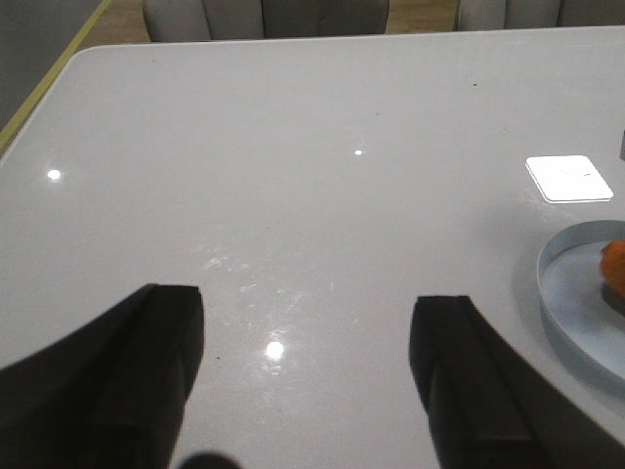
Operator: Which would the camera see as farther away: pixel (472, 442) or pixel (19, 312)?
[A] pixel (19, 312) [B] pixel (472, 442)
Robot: A
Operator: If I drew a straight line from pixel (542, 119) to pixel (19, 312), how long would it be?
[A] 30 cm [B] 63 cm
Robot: B
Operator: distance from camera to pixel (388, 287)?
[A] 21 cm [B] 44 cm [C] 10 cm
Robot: B
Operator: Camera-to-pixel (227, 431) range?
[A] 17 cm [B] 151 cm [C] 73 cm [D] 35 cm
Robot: D
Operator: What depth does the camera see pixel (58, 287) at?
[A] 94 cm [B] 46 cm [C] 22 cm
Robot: B
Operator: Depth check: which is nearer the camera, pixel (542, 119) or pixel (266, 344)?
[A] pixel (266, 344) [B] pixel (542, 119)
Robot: A
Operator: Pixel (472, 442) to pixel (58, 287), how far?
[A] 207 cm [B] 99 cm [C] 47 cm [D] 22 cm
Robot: C
